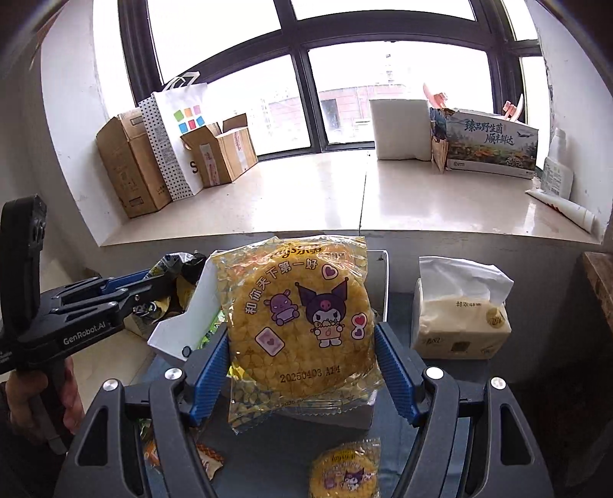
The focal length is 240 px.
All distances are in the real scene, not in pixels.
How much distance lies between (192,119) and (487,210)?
0.910 metres

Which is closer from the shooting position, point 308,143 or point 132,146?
point 132,146

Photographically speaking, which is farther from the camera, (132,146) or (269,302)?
(132,146)

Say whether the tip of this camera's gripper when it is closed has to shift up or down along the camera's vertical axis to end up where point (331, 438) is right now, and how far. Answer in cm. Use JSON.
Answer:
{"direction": "down", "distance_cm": 17.9}

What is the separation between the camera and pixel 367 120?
70.3 cm

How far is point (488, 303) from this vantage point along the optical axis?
0.751 feet

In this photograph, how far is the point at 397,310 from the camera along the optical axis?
1.201 feet

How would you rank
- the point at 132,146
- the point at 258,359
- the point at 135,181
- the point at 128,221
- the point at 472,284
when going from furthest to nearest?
the point at 128,221, the point at 135,181, the point at 132,146, the point at 472,284, the point at 258,359

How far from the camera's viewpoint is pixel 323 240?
0.428 ft

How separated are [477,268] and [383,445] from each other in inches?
9.48

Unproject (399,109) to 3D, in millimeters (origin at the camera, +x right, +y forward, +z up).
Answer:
(255, 480, 408)

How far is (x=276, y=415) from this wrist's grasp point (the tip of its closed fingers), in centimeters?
22.3

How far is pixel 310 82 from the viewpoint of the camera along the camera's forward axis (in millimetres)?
632

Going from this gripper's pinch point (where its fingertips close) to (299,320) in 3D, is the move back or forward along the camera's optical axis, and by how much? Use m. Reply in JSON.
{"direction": "back", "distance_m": 0.023}

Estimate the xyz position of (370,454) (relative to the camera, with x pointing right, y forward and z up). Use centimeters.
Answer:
(7.7, 19.3, -21.3)

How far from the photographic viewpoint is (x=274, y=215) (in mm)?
443

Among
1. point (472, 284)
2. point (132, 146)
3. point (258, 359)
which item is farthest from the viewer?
point (132, 146)

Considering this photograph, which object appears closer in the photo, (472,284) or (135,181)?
(472,284)

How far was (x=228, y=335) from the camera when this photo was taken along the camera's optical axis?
10.2 cm

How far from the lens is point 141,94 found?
2.273ft

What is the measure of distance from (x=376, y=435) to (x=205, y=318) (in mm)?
320

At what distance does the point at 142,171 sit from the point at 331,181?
0.617 m

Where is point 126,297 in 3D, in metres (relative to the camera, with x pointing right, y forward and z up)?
(-0.132, 0.140, -0.024)

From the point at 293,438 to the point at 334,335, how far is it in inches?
9.19

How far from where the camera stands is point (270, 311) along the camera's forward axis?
10.5 centimetres

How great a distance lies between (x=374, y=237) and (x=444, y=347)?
0.621 feet

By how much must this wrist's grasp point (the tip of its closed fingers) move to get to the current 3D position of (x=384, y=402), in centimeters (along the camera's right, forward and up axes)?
(10.6, 12.7, -14.2)
